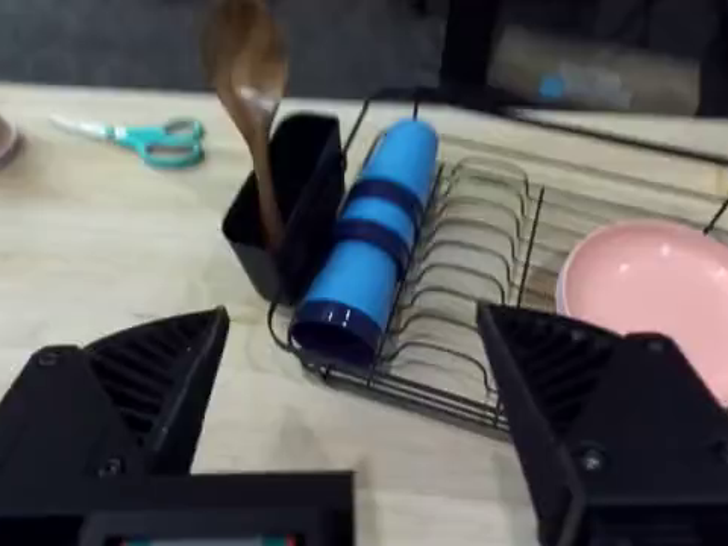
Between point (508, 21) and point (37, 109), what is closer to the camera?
point (37, 109)

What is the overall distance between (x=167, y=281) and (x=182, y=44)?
192.3 cm

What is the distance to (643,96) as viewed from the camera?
1.821 metres

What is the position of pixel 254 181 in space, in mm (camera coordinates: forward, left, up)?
(464, 93, 77)

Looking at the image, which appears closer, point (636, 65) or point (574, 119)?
point (574, 119)

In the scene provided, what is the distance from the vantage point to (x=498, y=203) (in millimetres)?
606

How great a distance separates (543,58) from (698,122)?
1.369m

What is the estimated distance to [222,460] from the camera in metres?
0.464

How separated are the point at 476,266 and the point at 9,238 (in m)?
0.494

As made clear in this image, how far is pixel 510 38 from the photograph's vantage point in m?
1.969

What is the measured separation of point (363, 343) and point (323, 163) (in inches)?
6.31

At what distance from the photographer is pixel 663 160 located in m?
0.643

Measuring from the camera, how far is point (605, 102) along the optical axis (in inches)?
73.77

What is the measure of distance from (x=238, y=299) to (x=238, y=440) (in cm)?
13.8

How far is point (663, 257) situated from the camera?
523 millimetres

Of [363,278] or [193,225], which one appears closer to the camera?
[363,278]

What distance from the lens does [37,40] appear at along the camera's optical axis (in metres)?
2.177

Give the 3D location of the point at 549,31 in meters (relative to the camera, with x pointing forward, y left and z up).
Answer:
(2.186, -0.726, 0.950)

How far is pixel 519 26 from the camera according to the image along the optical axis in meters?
2.204

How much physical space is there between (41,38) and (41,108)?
1894 mm

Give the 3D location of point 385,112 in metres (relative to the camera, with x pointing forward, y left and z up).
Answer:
(0.681, -0.027, 0.197)

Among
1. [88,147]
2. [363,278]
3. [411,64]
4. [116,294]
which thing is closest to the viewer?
[363,278]

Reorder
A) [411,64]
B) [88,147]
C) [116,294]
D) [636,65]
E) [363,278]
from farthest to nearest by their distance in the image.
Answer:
[411,64] → [636,65] → [88,147] → [116,294] → [363,278]
